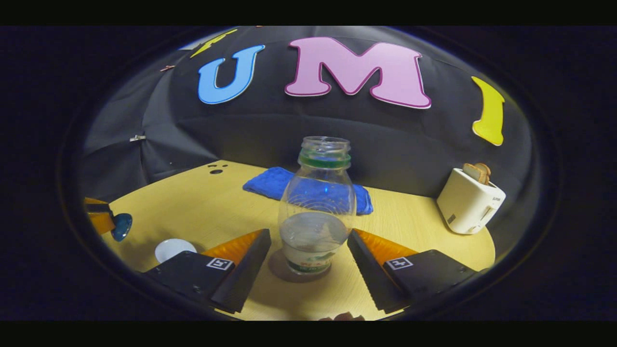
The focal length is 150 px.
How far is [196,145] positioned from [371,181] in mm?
715

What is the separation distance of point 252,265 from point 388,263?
8.9cm

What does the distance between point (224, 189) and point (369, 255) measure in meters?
0.38

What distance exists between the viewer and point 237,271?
2.42 inches

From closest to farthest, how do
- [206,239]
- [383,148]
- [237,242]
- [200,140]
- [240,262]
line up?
[240,262]
[237,242]
[206,239]
[383,148]
[200,140]

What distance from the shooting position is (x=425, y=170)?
1.049ft

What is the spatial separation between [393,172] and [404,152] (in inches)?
3.13

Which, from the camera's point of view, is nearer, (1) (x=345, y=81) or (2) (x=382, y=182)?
(1) (x=345, y=81)

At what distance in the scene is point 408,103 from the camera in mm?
219

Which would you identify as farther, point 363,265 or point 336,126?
point 336,126

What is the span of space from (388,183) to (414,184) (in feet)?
0.32

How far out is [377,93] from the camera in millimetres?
234

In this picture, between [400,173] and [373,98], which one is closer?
[373,98]

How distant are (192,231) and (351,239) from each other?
29.9 centimetres

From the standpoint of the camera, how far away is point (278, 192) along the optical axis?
344 mm

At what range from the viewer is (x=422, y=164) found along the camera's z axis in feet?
1.03

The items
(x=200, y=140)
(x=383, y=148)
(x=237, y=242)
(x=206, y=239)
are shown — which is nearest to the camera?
(x=237, y=242)

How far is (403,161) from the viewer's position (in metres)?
0.33

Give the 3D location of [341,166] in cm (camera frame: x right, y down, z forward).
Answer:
(2.1, -1.4, 9.4)

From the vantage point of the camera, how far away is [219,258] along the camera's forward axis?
72 mm

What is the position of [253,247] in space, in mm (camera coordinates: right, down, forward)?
(-43, 55, 98)

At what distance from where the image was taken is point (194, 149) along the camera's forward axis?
1.535 ft

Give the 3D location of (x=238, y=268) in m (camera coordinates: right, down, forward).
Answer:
(-0.042, 0.057, 0.064)
